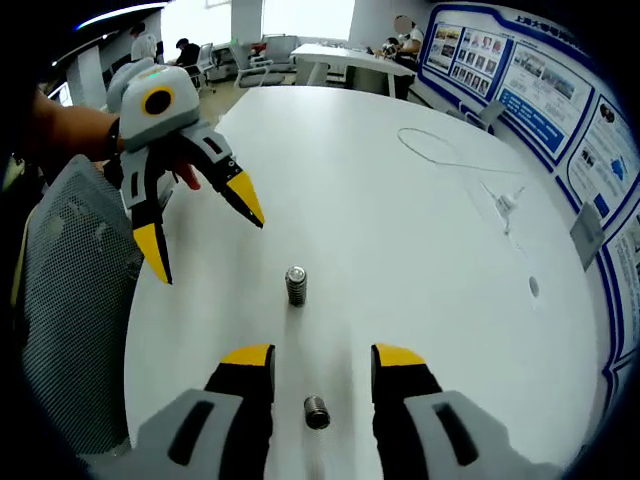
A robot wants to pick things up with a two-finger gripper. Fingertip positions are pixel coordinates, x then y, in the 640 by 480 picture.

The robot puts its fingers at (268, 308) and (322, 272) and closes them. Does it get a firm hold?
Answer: Yes

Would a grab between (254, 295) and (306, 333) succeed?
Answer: No

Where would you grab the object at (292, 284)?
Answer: [[274, 291], [318, 288]]

